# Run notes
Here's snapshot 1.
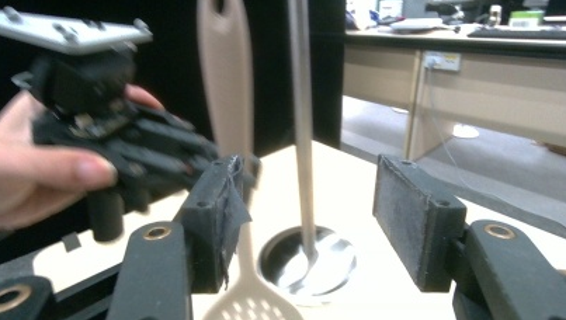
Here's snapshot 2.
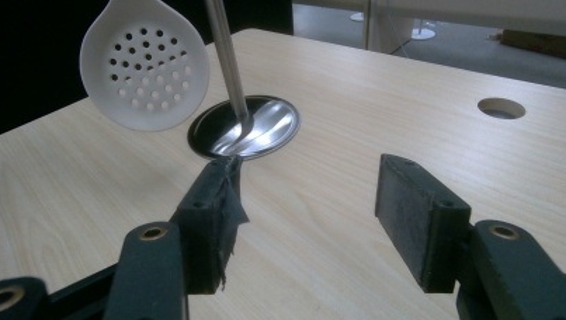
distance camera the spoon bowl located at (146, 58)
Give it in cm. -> 24.6 centimetres
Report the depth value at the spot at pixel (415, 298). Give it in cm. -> 21.3 centimetres
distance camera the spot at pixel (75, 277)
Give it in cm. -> 25.6 centimetres
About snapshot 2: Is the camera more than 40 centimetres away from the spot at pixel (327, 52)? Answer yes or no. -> Yes
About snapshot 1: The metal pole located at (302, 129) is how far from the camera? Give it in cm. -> 32.9 centimetres
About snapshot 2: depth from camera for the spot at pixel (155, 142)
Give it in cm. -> 39.1 centimetres
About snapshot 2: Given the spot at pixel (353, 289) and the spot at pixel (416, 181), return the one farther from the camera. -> The spot at pixel (353, 289)
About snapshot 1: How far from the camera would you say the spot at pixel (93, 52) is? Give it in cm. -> 18.0 centimetres
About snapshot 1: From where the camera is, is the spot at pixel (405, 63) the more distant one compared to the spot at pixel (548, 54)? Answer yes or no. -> Yes
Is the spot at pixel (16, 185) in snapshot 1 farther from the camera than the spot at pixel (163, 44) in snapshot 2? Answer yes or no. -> No
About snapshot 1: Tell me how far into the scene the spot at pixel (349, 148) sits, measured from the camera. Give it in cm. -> 209.8 centimetres
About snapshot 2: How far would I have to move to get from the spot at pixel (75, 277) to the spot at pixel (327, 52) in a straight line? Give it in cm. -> 48.0 centimetres
